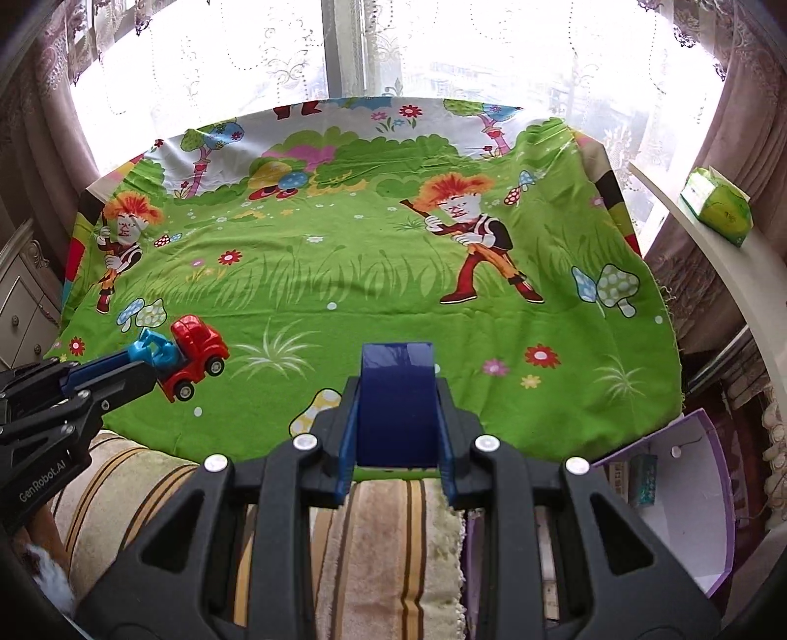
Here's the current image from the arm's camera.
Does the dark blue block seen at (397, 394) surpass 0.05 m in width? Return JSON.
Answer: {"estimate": false}
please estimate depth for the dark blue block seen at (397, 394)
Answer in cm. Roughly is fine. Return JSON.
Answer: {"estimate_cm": 11}
